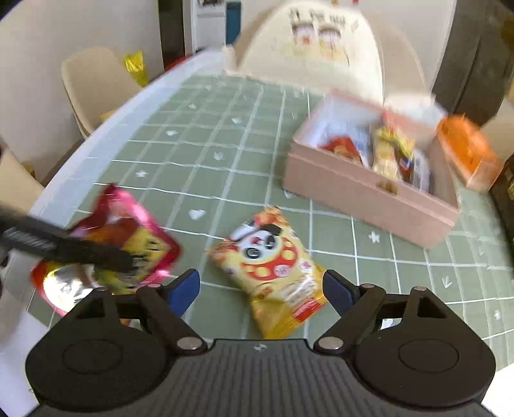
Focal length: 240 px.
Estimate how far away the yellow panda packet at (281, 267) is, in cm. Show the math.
Actual size ≈ 6.0 cm
Endpoints: (247, 293), (305, 250)
Size in pixels = √((305 - 247)² + (293 - 250)²) = 72 px
Distance = focal length · actual size / size in pixels = 240 · 6.0 / 72 = 20.0 cm
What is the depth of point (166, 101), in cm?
43.4
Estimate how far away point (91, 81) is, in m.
0.787
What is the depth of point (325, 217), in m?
0.257
